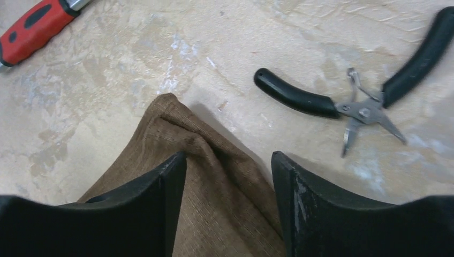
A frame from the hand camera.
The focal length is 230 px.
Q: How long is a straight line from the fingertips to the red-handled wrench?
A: around 9.3 inches
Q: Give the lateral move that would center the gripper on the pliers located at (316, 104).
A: 2.1 inches to the right
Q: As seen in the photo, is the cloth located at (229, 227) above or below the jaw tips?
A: below
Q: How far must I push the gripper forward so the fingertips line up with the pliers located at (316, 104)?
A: around 0.8 inches
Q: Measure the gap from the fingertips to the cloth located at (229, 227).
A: around 1.8 inches
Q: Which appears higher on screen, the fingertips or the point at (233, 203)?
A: the fingertips
